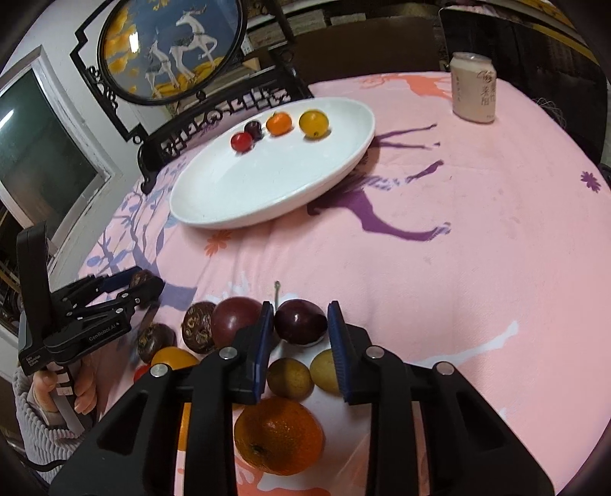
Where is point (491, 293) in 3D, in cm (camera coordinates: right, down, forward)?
(11.6, 2.8, 10.8)

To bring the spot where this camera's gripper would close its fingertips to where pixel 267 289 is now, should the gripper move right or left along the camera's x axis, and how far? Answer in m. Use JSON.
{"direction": "left", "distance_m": 0.026}

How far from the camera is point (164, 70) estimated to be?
283mm

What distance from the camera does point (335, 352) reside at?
89 millimetres

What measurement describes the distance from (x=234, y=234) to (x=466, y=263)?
0.195 metres

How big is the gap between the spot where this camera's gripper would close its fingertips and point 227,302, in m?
0.046

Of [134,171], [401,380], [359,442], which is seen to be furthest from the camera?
[134,171]

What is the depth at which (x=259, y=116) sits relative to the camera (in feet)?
1.066

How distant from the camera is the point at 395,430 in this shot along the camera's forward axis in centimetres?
4.2

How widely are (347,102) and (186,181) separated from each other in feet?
0.770

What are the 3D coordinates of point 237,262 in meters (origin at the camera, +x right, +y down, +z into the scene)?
(-0.054, 0.011, 0.191)

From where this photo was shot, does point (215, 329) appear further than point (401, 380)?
Yes

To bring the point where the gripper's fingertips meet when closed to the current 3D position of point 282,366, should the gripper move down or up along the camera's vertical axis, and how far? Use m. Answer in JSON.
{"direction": "down", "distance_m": 0.025}

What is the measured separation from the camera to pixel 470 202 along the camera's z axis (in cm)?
14.9

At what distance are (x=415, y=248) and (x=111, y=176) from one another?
4.916 feet

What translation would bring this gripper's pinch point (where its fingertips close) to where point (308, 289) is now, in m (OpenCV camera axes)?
(0.003, -0.009, 0.028)

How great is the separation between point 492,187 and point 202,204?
304 mm

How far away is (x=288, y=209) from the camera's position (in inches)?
6.95

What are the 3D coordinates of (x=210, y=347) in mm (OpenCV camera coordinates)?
(-61, 66, 139)

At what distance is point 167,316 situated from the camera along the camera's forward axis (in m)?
0.185

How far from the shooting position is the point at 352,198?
0.629 ft

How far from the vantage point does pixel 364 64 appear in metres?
0.750

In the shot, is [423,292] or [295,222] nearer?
[423,292]

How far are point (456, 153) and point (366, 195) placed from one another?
112 mm

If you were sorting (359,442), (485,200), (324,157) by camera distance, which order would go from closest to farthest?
(359,442) < (485,200) < (324,157)

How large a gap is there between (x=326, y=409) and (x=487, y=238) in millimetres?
153

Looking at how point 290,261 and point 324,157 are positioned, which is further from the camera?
point 324,157
